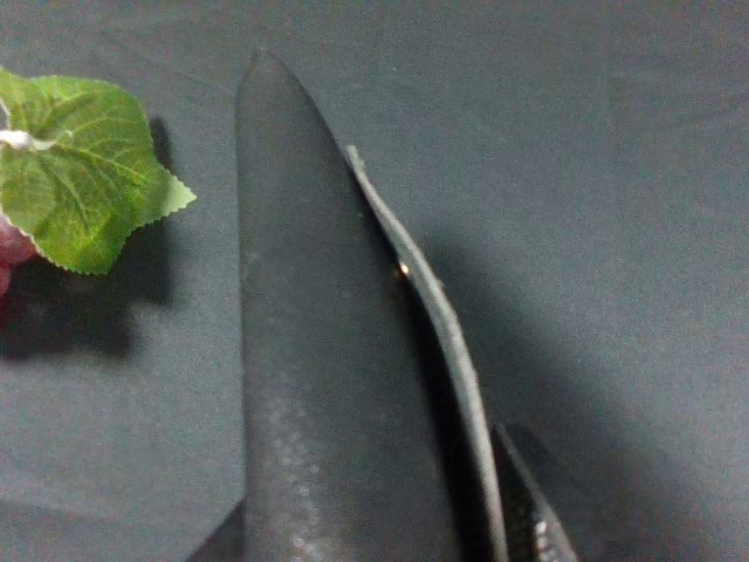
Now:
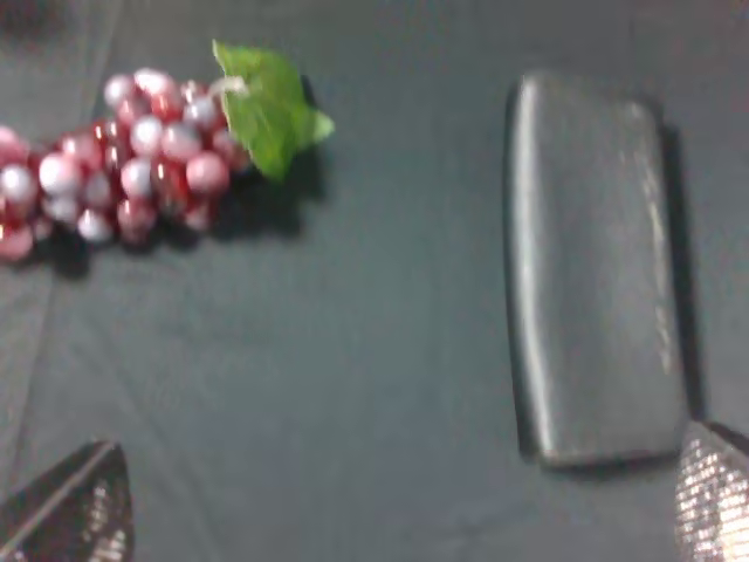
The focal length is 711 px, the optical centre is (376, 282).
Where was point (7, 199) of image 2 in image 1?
out of view
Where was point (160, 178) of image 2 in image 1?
out of view
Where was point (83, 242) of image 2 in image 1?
out of view
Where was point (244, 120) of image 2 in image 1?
[29, 190]
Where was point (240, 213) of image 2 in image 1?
[41, 321]
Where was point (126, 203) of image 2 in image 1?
out of view
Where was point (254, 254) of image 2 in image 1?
[56, 387]
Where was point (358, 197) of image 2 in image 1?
[224, 304]
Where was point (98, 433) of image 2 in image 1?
out of view
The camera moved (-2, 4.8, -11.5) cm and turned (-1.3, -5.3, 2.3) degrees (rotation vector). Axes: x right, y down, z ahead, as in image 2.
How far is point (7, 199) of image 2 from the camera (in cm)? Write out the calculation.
Match in image 1: out of view, so can't triangulate
Estimated depth ≈ 32.6 cm
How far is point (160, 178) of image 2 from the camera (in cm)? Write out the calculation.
Match in image 1: out of view, so can't triangulate
Estimated depth ≈ 33.0 cm
